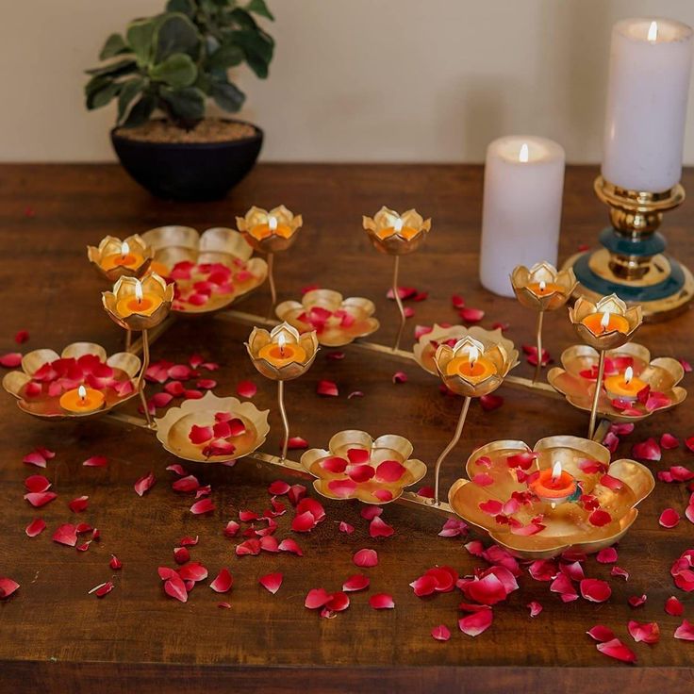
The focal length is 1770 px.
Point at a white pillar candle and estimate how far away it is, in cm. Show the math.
Position in the image: (646, 104)
Opposite edges: (638, 189), (653, 19)
Size in pixels = sqrt((653 - 638)^2 + (189 - 19)^2) = 171 px
Real size: about 15.9 cm
Distance = focal length * real size / size in pixels = 1770 * 15.9 / 171 = 164.6 cm
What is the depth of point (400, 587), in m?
1.370
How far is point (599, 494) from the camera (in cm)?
141.5
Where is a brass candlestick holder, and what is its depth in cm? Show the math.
Position in the image: (140, 314)
Opposite edges: (136, 278), (151, 427)
Size in pixels = sqrt((151 - 136)^2 + (427 - 278)^2) = 150 px
Real size: about 12.6 cm
Distance = focal length * real size / size in pixels = 1770 * 12.6 / 150 = 148.7 cm
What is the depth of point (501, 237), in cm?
172.1
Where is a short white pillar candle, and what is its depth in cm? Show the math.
Position in the image: (520, 206)
Opposite edges: (503, 295), (533, 137)
Size in pixels = sqrt((533 - 503)^2 + (295 - 137)^2) = 161 px
Real size: about 15.6 cm
Distance = focal length * real size / size in pixels = 1770 * 15.6 / 161 = 171.5 cm
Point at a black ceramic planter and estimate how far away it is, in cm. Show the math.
Position in the image: (189, 164)
Opposite edges: (123, 166), (255, 162)
Size in pixels = sqrt((255 - 123)^2 + (166 - 162)^2) = 132 px
Real size: about 14.1 cm
Distance = focal length * real size / size in pixels = 1770 * 14.1 / 132 = 189.1 cm
